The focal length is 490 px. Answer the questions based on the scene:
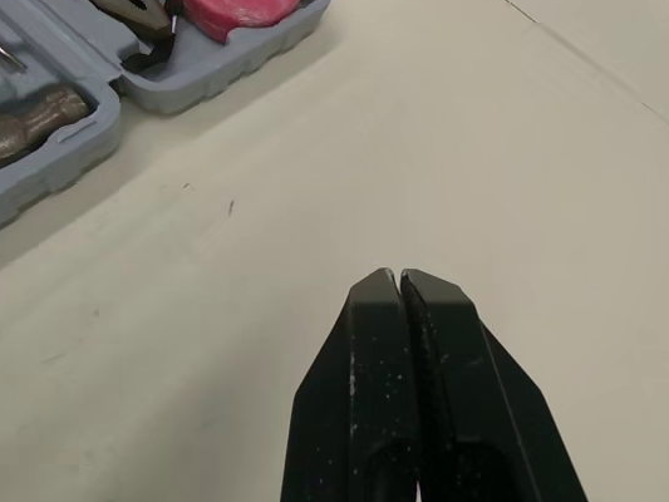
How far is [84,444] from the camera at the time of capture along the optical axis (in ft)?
0.51

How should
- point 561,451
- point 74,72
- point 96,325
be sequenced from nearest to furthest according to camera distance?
point 561,451 < point 96,325 < point 74,72

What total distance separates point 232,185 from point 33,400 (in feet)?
0.34

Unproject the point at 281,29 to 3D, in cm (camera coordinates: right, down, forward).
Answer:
(-2.5, -10.6, 23.5)

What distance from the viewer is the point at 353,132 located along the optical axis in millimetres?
235

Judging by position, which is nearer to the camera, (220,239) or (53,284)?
(53,284)

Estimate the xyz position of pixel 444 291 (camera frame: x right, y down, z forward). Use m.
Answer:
(0.018, 0.007, 0.080)

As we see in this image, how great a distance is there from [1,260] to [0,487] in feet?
0.23

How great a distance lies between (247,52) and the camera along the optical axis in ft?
0.74

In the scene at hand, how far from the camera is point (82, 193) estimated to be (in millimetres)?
188

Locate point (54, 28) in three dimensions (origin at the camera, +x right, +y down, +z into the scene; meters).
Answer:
(-0.112, -0.089, 0.202)

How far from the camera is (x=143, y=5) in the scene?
0.22 m

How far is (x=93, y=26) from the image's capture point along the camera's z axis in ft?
0.68

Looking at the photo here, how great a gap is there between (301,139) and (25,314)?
12.6 centimetres

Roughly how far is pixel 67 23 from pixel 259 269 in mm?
129

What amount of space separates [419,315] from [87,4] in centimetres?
21.6

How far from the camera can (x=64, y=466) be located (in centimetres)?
15.1

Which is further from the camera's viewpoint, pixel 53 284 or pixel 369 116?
pixel 369 116

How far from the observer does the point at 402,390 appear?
0.06 meters

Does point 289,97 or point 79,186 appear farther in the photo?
point 289,97

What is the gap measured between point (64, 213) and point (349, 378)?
0.16 metres

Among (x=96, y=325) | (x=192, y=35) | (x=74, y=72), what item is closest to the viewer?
(x=96, y=325)

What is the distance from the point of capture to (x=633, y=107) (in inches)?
12.22
